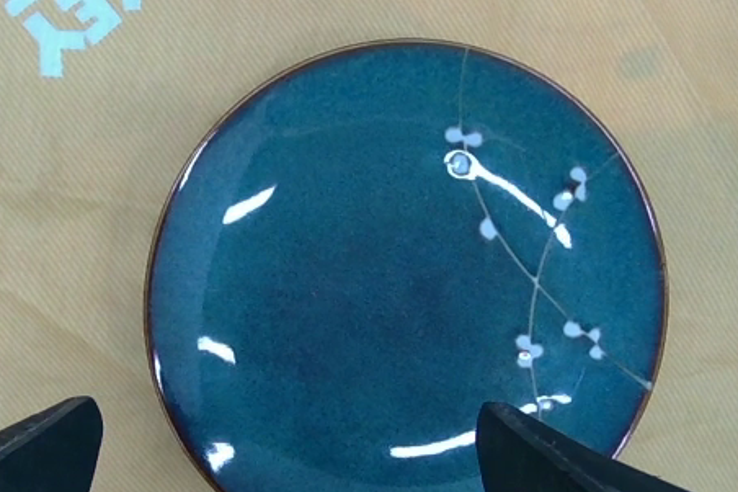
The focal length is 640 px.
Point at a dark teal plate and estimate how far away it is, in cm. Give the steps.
Pixel: (407, 239)
Edge pixels: (194, 459), (610, 137)
Size in pixels = sqrt((610 - 194)^2 + (459 - 137)^2) = 526 px
True size ≈ 21.1 cm
Depth = focal length * true size / size in pixels = 640 * 21.1 / 526 = 25.7 cm
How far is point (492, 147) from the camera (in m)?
0.263
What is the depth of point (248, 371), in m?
0.270
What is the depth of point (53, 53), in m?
0.259
